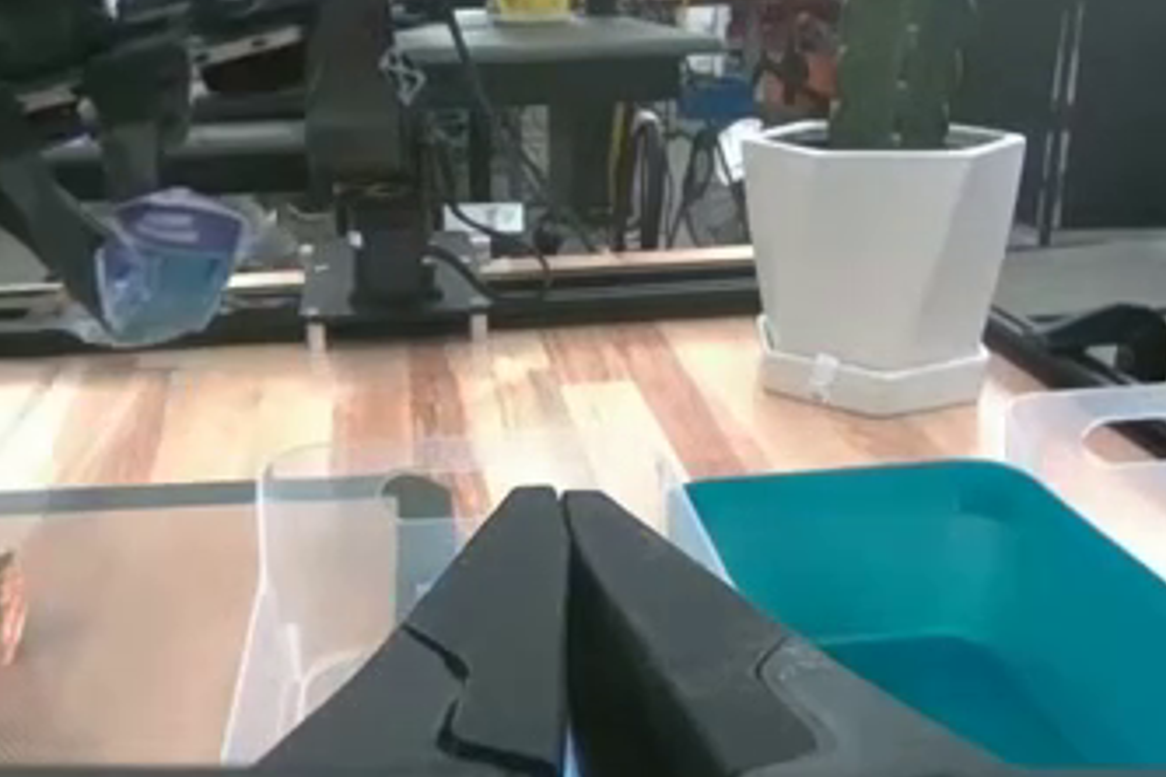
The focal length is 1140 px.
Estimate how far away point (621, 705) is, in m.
0.079
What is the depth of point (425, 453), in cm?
57.1
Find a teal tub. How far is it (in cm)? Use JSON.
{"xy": [954, 586], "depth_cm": 40.7}
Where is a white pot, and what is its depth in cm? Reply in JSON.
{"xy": [877, 222], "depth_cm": 58.8}
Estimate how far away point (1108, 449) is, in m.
0.553
